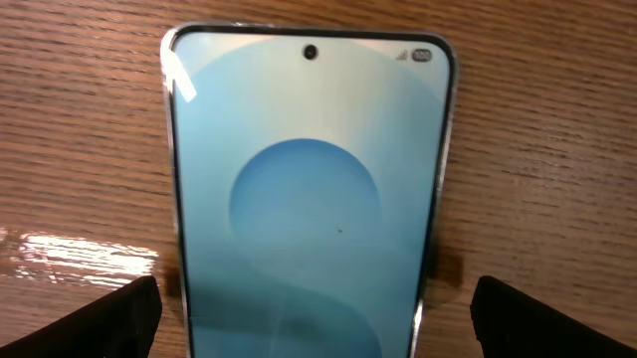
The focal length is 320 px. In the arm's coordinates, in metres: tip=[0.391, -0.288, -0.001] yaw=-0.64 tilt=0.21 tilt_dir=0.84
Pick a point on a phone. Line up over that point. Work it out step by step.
Phone: at (310, 199)
Where the gripper would land: (315, 292)
Offset right in the image ≈ -0.002 m
Offset up in the image ≈ 0.030 m
Image right, in the arm's axes = (cos(yaw), sin(yaw)) = (cos(-0.64), sin(-0.64)) = (0.802, -0.597)
Image up, in the arm's axes = (-sin(yaw), cos(yaw)) = (0.597, 0.802)
Move = offset right × image right + offset up × image up = -0.002 × (0.802, -0.597) + 0.030 × (0.597, 0.802) = (0.016, 0.025) m
Target = tip + move = (0.391, -0.288) + (0.016, 0.025) = (0.407, -0.263) m
Length of the move = √(0.016² + 0.025²) = 0.030 m
Lined up before the move (within 0.02 m)? 0.030 ≥ 0.02, so no
